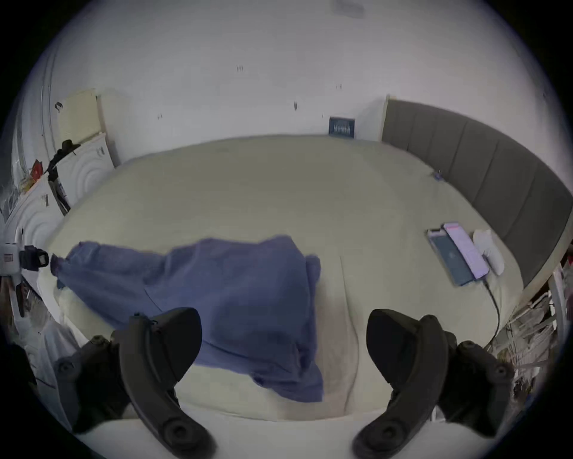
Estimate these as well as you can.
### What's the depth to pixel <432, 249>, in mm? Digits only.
240

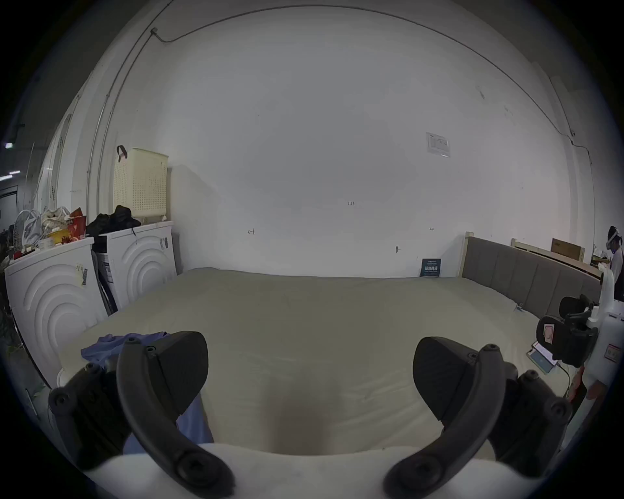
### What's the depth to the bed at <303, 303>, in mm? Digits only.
796

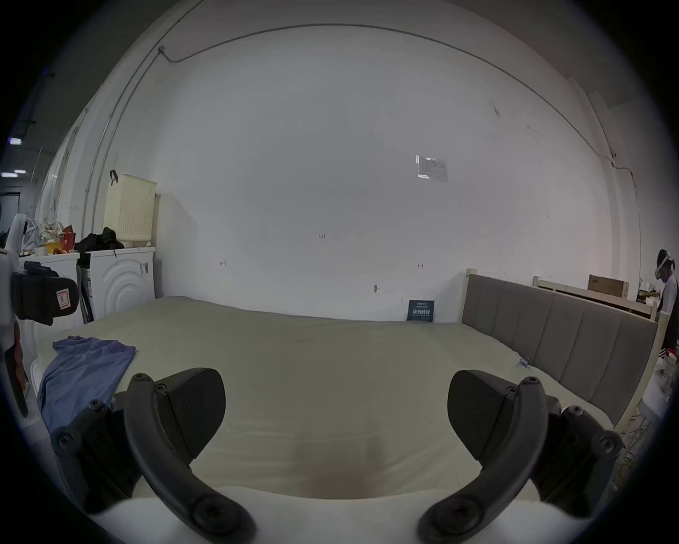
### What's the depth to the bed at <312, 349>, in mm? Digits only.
730

